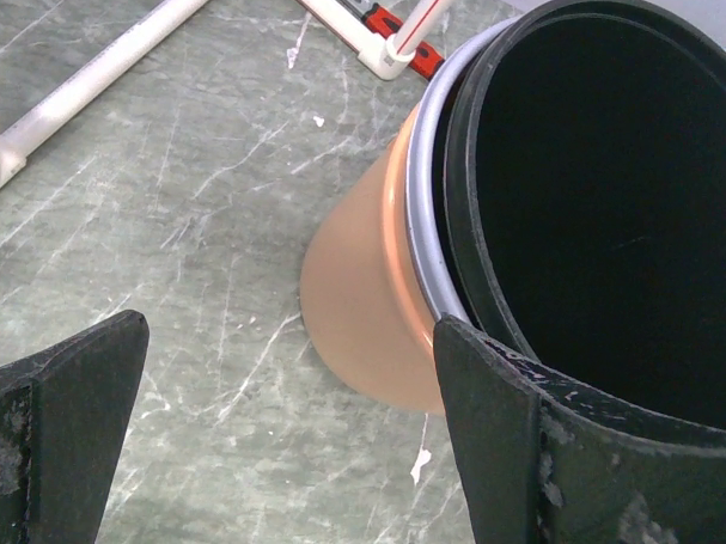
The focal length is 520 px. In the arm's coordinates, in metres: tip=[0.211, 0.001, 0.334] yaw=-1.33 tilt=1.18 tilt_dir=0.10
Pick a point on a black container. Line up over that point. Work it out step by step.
Black container: pixel (632, 220)
Where the gripper would land: (184, 374)
Error right in the image ≈ 0.289 m
Error up in the image ≈ 0.105 m
Image right, in the arm's axes = (cos(yaw), sin(yaw)) = (cos(-1.33), sin(-1.33)) = (0.238, -0.971)
Image up, in the arm's axes = (-sin(yaw), cos(yaw)) = (0.971, 0.238)
Move = error right · image right + error up · image up = 0.289 · (0.238, -0.971) + 0.105 · (0.971, 0.238) = (0.171, -0.256) m
Goal = tip + move = (0.211, 0.001) + (0.171, -0.256) = (0.382, -0.255) m
Length of the move = √(0.171² + (-0.256)²) = 0.308 m
Already lined up (within 0.02 m)? 0.308 ≥ 0.02, so no
